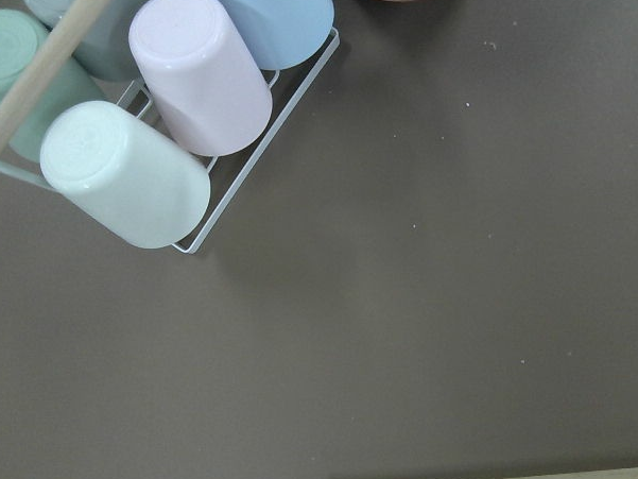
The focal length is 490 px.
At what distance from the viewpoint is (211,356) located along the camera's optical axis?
0.412m

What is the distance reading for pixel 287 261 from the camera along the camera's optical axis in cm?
41.2

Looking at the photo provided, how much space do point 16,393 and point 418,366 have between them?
0.345m

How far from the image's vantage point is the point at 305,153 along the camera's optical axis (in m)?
0.420

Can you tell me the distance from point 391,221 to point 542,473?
0.224 meters

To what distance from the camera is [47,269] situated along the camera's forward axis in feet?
1.438

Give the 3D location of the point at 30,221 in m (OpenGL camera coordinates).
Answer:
(-0.259, 0.016, -0.445)

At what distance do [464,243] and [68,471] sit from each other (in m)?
0.380

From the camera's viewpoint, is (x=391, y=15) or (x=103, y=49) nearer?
(x=103, y=49)

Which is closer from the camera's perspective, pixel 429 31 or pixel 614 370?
pixel 614 370

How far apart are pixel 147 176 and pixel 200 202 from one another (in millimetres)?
49

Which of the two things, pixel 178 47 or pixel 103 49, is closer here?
pixel 178 47

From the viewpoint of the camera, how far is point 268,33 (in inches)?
12.18

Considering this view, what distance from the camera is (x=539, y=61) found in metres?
0.404

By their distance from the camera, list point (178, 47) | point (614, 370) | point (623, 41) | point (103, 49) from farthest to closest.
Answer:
1. point (623, 41)
2. point (614, 370)
3. point (103, 49)
4. point (178, 47)

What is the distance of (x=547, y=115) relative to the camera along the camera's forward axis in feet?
1.306

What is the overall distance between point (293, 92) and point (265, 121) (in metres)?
0.099

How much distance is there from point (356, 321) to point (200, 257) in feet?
0.468

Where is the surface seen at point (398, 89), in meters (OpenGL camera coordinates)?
(0.067, 0.126, -0.416)

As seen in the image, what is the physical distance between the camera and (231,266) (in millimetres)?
418

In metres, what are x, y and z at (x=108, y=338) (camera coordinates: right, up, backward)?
(-0.180, -0.085, -0.424)

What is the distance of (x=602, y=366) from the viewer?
0.372 meters

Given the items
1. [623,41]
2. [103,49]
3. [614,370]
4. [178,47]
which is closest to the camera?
[178,47]
